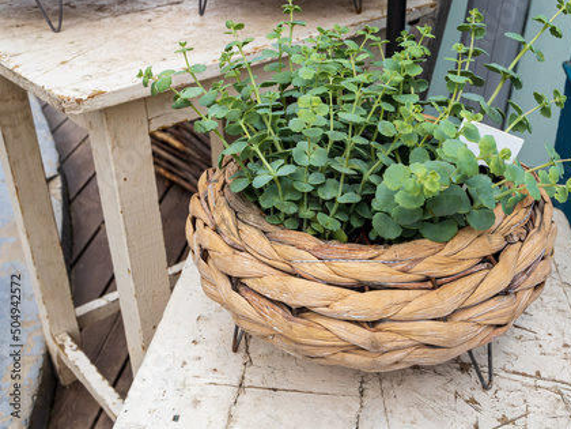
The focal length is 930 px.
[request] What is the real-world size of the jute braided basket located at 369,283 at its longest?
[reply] 10.6 in
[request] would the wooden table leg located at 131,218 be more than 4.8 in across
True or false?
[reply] False
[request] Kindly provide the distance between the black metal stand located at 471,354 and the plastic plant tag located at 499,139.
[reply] 7.6 in
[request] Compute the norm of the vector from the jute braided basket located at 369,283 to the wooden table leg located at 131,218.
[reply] 16.9 in
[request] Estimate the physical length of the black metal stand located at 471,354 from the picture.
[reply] 9.6 in
